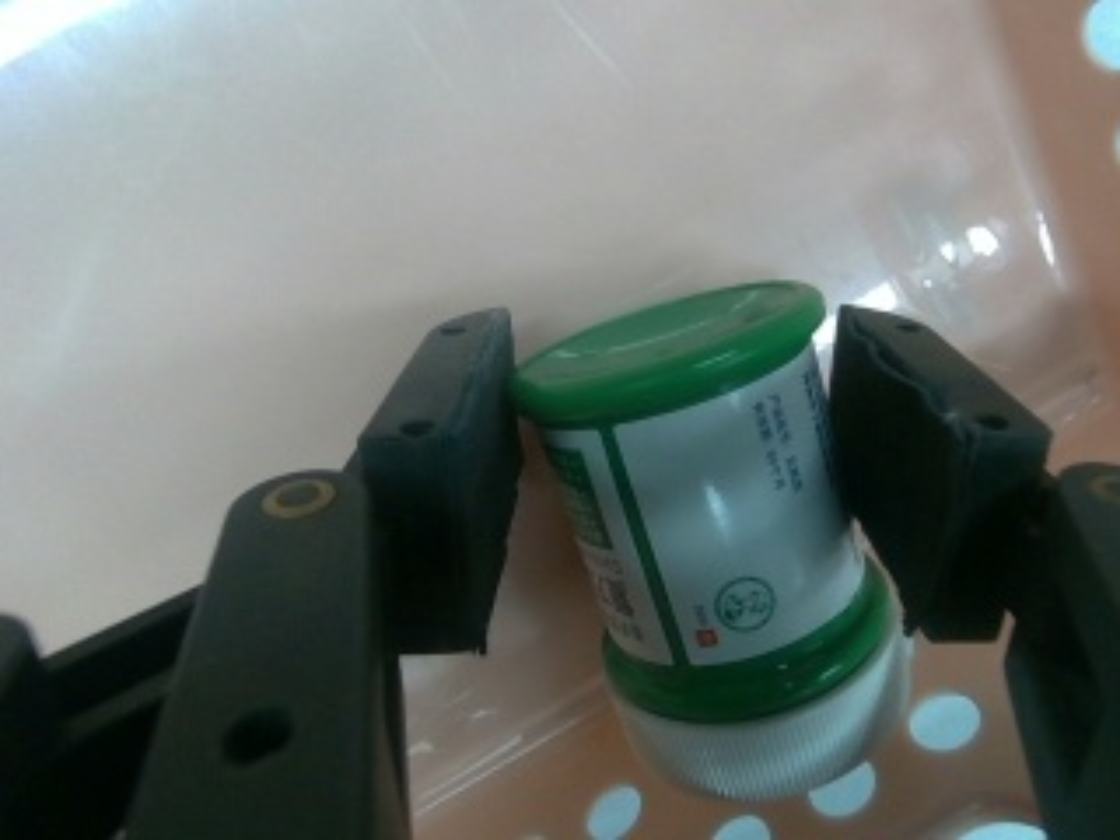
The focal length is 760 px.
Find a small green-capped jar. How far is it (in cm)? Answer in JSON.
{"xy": [673, 400], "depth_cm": 8.2}
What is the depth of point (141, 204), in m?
0.096
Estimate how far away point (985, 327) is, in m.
0.120
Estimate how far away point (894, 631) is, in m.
0.092
